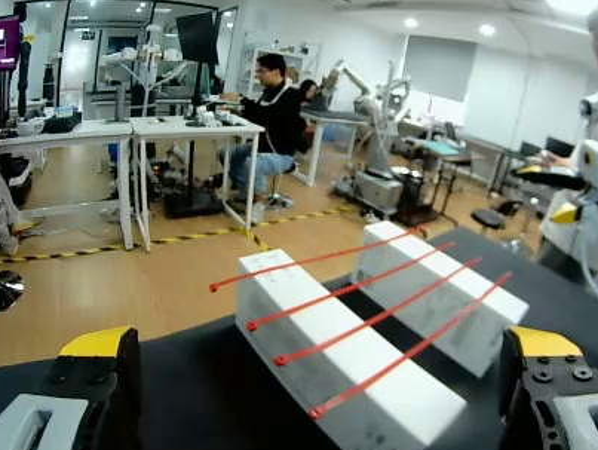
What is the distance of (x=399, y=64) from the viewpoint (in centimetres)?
529.6

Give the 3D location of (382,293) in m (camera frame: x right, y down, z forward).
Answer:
(0.132, 0.112, 0.487)

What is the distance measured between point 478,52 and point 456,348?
5.41m

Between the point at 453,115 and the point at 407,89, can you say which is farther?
the point at 453,115

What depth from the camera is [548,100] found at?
10.732 ft

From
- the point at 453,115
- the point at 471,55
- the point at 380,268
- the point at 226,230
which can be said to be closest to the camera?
the point at 380,268

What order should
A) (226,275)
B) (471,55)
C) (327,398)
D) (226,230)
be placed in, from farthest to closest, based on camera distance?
1. (471,55)
2. (226,230)
3. (226,275)
4. (327,398)

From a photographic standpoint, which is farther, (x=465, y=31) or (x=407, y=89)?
(x=465, y=31)

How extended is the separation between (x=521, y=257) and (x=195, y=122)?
70.15 inches

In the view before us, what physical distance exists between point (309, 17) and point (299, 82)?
1.17m

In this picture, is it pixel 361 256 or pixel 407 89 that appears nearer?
pixel 361 256

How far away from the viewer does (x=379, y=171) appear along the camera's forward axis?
2.90 meters

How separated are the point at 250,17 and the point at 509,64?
4114 mm

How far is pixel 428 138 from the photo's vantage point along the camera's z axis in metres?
4.79

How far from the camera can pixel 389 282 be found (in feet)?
1.54

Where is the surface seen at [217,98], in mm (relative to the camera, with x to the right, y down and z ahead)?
(-581, -864, 2013)

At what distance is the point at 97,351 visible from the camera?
0.08m

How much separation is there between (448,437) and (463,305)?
17.7 cm

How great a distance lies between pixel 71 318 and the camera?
1175 millimetres

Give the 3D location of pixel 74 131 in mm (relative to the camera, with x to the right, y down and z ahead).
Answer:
(-1197, -455, 1298)

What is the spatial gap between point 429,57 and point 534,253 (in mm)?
4100

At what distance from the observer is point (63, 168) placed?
270.1 centimetres

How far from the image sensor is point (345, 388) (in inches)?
9.39
